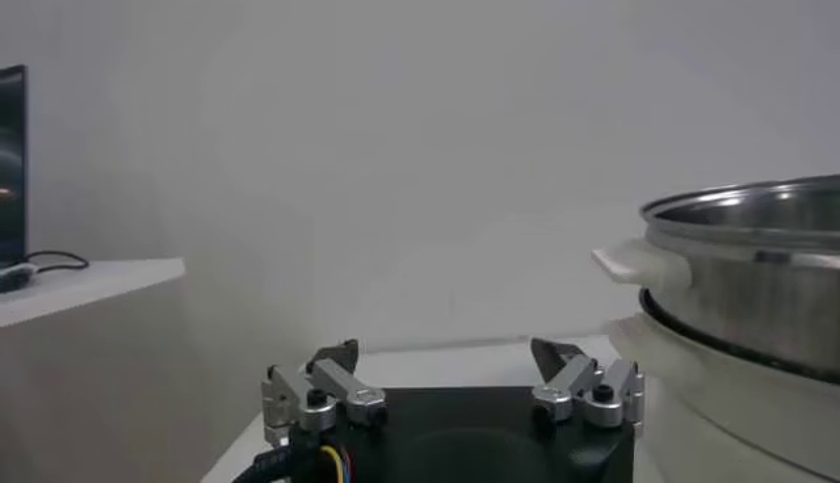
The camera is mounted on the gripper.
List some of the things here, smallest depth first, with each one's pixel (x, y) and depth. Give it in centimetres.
- silver steamer pot: [755, 268]; 21.7 cm
- white shelf: [62, 290]; 36.3 cm

